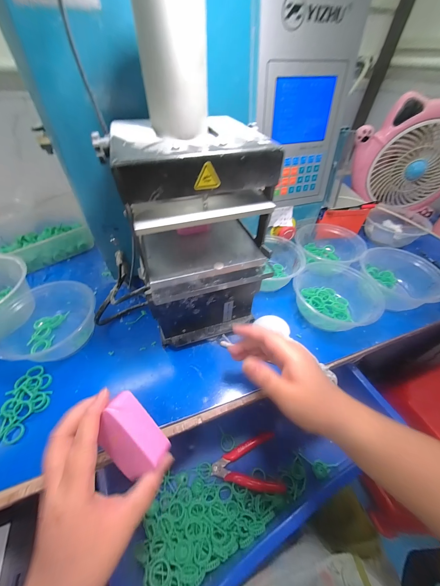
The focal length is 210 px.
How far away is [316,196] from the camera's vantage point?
0.435 m

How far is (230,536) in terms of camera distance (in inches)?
11.73

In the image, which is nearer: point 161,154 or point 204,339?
point 161,154

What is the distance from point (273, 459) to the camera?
36.1cm

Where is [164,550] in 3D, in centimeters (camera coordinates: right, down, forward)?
(-7.4, 34.1, 28.9)

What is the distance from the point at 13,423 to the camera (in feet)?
0.881

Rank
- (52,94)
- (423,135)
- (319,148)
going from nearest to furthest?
(52,94)
(319,148)
(423,135)

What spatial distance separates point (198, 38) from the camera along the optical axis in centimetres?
17.4

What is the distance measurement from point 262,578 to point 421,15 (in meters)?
1.234

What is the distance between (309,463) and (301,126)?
55.0 centimetres

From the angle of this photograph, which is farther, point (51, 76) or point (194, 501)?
point (194, 501)

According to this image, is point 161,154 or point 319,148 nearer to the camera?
point 161,154

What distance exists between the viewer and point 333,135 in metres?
0.372

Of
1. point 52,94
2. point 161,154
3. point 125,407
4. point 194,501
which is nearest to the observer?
point 161,154

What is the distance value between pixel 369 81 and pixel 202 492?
1.190 m

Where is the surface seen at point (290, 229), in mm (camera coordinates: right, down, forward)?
(149, -135, 447)

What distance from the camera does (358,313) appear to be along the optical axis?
0.362 m

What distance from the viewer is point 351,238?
0.453m

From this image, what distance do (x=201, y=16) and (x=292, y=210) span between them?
31.9cm

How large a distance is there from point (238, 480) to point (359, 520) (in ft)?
0.732

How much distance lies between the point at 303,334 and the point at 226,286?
191mm

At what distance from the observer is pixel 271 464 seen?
0.357m

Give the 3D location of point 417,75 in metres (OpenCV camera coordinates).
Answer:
(0.579, -0.641, 0.617)
